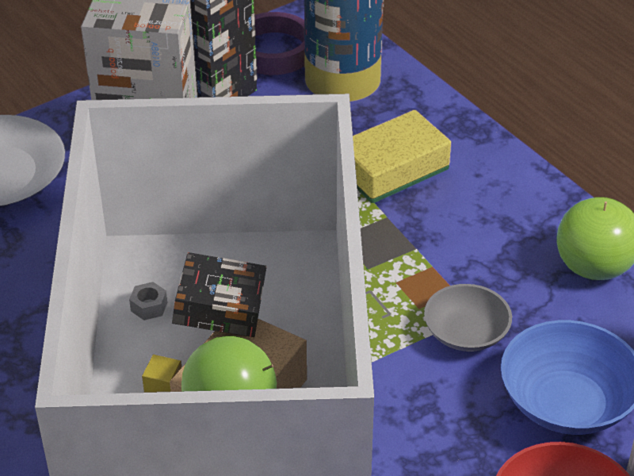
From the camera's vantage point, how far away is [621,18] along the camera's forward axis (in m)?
2.841

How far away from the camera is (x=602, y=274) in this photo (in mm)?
1418

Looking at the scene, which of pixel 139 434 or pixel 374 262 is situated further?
pixel 374 262

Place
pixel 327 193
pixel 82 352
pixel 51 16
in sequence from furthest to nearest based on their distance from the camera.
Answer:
pixel 51 16, pixel 327 193, pixel 82 352

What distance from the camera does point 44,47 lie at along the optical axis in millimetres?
2779

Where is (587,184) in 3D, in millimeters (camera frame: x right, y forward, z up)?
(463, 2485, 91)

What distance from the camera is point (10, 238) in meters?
1.499

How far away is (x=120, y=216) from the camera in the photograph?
1.479 meters

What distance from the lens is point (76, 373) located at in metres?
1.258

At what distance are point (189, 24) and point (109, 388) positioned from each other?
40.5cm

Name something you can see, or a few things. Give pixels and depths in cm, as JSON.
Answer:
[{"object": "nut", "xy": [148, 294], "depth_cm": 142.5}]

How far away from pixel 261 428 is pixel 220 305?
0.595 feet

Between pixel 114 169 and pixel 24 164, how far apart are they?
0.185 m

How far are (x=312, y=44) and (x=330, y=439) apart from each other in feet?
1.989

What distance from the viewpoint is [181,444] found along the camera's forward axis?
1151mm

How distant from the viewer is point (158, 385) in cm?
132.5

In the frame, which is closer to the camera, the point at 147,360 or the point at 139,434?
the point at 139,434

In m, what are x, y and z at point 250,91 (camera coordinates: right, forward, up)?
(-0.076, 1.669, 0.168)
